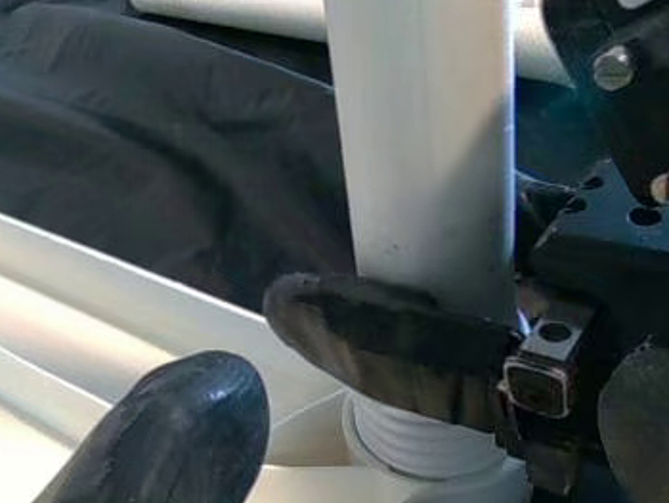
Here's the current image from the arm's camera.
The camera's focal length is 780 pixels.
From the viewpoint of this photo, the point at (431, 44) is 135 mm away.
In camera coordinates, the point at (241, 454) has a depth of 90 mm.
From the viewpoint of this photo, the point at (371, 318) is 155 mm away.
